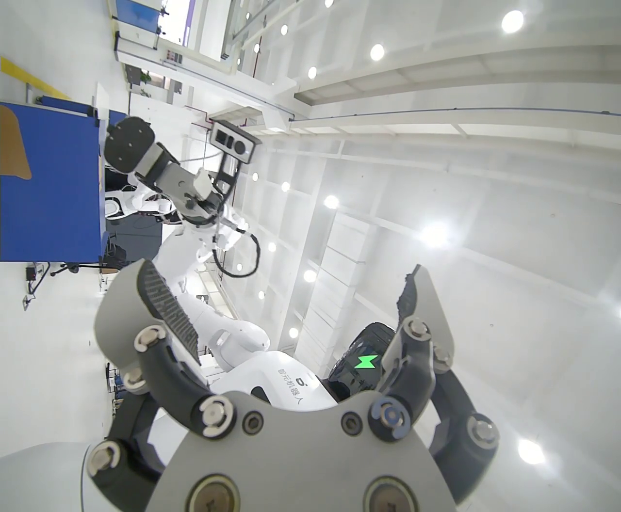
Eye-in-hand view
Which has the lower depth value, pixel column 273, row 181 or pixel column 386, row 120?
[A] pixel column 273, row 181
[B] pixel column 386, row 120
B
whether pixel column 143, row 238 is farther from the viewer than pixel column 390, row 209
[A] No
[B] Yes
A
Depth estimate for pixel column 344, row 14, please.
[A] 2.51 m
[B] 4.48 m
B
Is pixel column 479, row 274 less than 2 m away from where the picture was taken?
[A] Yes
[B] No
B
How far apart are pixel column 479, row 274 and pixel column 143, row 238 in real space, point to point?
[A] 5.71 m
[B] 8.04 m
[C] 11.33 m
A
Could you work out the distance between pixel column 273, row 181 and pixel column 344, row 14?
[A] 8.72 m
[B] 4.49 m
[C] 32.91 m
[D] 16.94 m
B
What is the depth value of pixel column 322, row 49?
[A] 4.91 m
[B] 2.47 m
A
